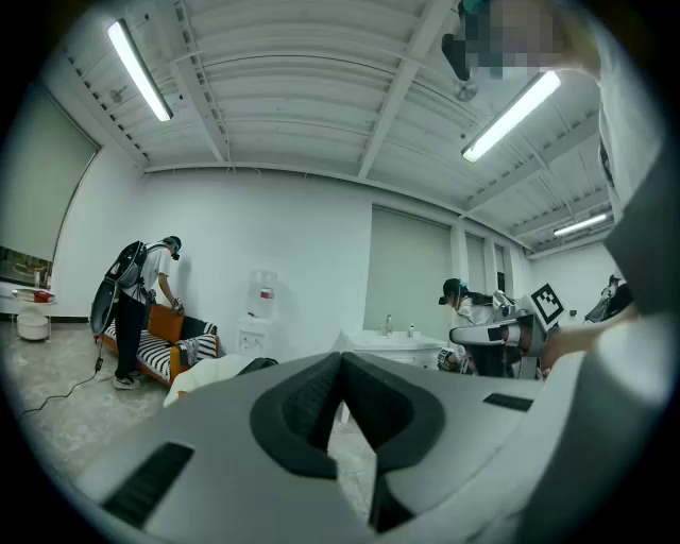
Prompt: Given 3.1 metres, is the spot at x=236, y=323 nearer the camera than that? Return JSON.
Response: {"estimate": true}

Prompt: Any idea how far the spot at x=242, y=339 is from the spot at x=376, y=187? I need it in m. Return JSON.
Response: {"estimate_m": 2.57}

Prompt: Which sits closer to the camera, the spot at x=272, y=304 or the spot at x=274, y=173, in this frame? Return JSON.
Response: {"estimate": "spot at x=272, y=304"}

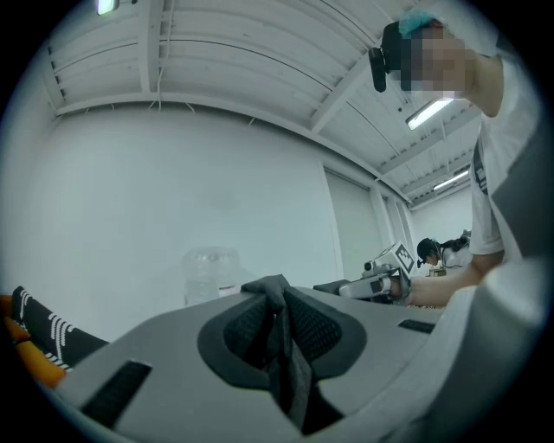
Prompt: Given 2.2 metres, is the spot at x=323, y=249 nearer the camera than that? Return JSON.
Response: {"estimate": true}

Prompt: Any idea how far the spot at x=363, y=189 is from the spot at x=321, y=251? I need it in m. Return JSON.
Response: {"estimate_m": 2.20}

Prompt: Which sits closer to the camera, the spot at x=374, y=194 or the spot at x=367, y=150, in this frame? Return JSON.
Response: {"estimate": "spot at x=367, y=150"}

